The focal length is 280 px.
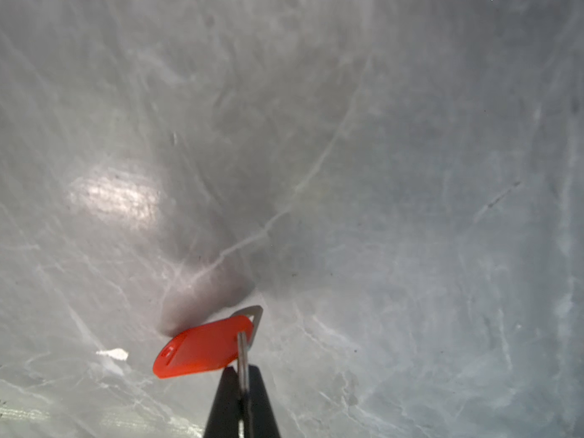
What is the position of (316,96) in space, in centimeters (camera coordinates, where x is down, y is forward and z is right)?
(-3.5, 8.9, 0.6)

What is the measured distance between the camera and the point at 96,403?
0.423 ft

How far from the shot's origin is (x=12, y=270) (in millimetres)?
88

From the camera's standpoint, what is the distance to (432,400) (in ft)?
0.611

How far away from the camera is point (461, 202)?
0.121 m

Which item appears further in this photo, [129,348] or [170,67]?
[129,348]

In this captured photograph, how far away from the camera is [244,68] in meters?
0.080

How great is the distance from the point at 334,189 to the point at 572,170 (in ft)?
0.294

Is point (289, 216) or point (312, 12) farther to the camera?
point (289, 216)

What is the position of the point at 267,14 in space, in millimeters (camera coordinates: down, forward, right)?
(-51, 76, -7)

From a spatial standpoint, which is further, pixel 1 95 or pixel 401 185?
pixel 401 185

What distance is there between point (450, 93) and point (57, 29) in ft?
0.378

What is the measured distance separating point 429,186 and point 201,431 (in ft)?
0.548

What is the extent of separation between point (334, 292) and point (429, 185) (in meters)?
0.054

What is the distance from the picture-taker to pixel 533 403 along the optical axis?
209 mm

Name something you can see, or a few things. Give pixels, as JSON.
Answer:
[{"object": "red key", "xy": [203, 352]}]

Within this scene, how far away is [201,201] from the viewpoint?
0.094 metres

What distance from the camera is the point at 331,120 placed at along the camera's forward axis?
9.3 centimetres
